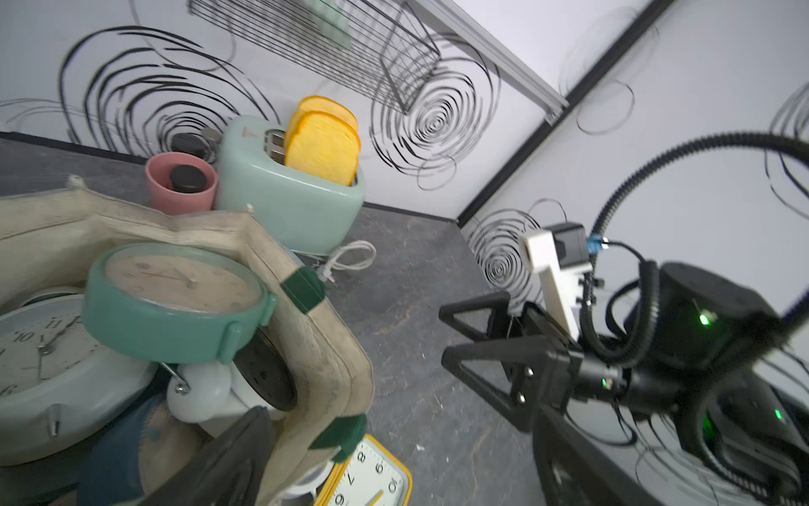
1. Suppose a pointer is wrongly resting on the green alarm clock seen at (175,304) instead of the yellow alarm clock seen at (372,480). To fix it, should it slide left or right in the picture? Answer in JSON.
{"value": "right"}
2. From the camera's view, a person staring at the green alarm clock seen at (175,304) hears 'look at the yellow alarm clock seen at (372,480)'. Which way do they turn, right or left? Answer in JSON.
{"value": "right"}
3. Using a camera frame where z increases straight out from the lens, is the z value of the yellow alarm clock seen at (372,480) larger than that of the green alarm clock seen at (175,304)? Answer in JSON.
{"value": "yes"}
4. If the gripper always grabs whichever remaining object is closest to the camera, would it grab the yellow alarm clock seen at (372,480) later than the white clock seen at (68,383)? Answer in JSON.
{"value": "yes"}
